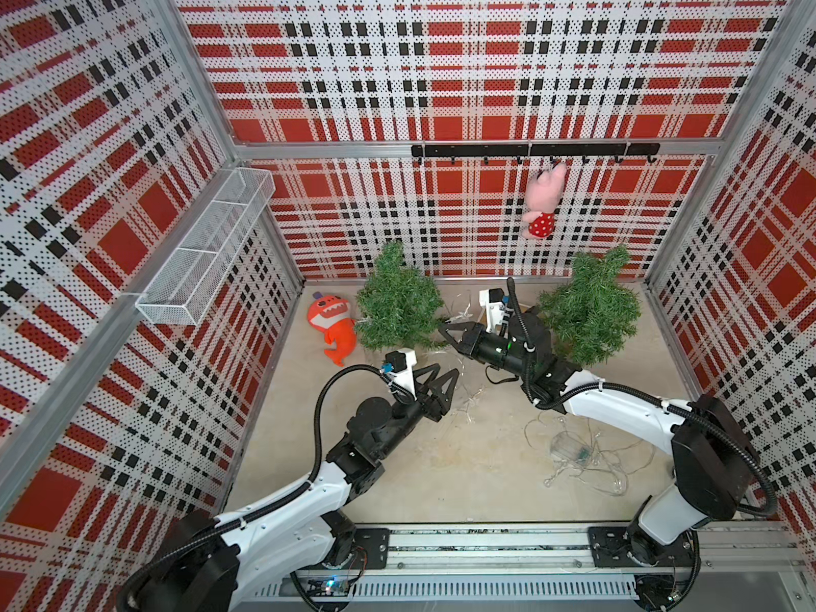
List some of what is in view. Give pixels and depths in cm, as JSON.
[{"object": "aluminium base rail", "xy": [494, 564], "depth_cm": 73.9}, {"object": "white wire mesh basket", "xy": [183, 292], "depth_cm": 69.5}, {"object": "pink pig plush toy", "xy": [545, 190], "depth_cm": 91.8}]
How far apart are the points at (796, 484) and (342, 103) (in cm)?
125.1
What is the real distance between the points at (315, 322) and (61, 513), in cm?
60.3
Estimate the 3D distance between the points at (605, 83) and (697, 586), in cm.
103.8
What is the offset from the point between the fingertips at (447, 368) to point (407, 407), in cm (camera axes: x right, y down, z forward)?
-6.8, 5.8, -8.3
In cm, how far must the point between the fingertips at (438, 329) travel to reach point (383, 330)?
12.6
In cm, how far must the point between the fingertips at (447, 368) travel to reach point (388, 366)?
14.5
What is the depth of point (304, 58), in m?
0.779
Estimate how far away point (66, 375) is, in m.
0.526
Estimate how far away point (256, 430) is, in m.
0.924
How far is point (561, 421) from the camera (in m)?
0.917
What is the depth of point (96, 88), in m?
0.590
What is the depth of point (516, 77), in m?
0.809
